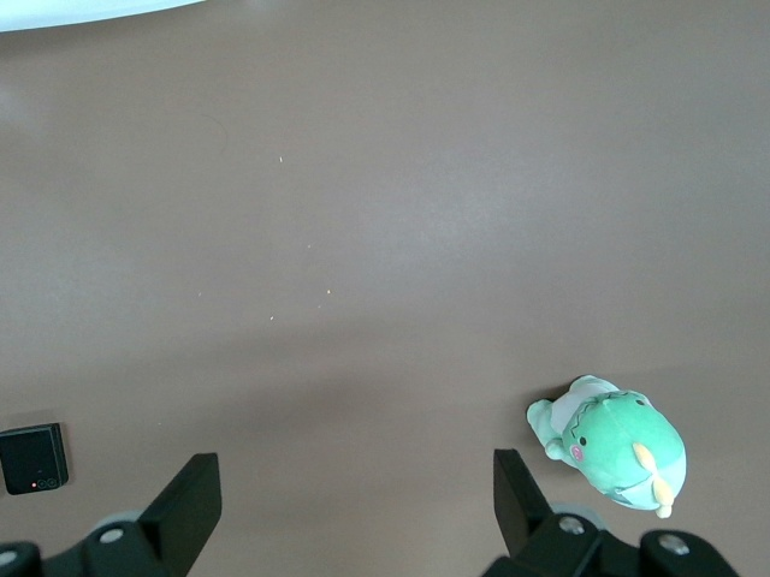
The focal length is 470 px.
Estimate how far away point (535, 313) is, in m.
0.597
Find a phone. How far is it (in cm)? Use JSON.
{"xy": [33, 457], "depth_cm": 59.8}
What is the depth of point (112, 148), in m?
0.586
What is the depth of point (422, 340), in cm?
60.1
